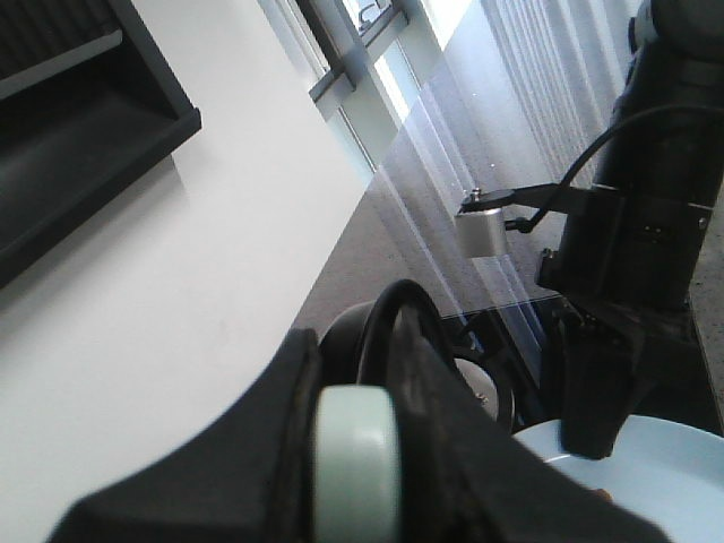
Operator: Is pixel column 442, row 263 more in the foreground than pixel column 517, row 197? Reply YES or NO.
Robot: NO
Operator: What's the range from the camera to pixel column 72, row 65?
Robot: 53.4 cm
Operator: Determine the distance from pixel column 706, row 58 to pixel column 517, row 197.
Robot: 10.0 cm
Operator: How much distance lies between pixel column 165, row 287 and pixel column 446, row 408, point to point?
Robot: 60.3 cm
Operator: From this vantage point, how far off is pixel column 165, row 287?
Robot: 64.1 cm
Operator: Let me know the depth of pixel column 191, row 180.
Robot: 71.9 cm
